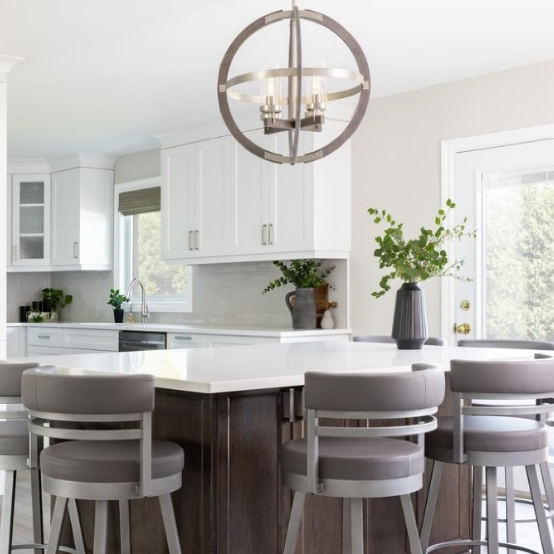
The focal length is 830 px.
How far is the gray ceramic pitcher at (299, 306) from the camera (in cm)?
558.2
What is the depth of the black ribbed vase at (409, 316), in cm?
360.0
